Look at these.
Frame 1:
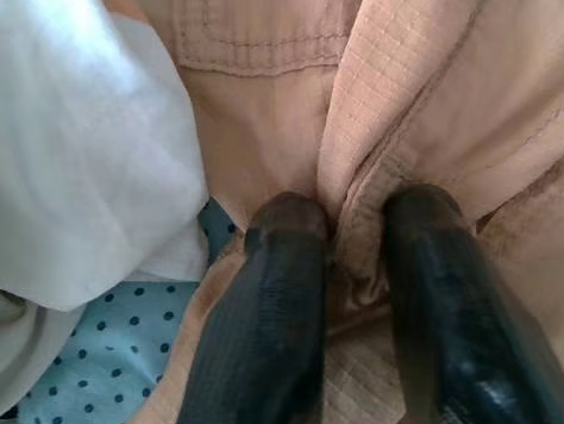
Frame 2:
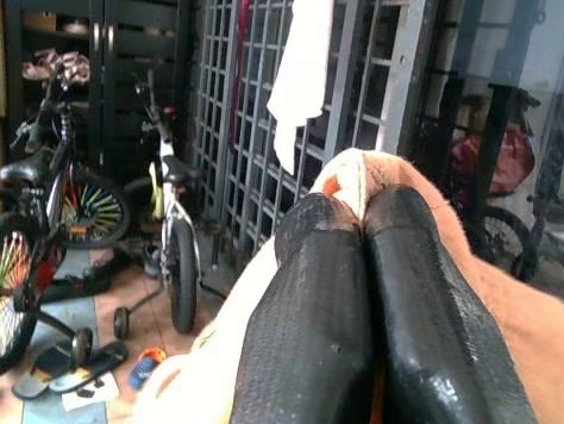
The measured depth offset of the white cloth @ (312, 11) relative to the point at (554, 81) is 35cm.
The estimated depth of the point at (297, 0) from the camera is 125cm.
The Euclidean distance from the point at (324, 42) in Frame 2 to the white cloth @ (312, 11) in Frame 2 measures 8cm.
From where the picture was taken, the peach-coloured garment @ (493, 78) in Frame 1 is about 8cm away.
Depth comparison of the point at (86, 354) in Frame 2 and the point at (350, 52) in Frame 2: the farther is the point at (86, 354) in Frame 2.
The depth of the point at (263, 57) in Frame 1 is 9cm.
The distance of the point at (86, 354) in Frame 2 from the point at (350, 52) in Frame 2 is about 107cm.
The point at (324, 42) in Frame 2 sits 122cm from the camera.
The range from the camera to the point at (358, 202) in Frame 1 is 9cm.
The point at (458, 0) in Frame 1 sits 8cm from the camera.
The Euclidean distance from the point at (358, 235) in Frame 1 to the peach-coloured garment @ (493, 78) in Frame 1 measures 4cm.
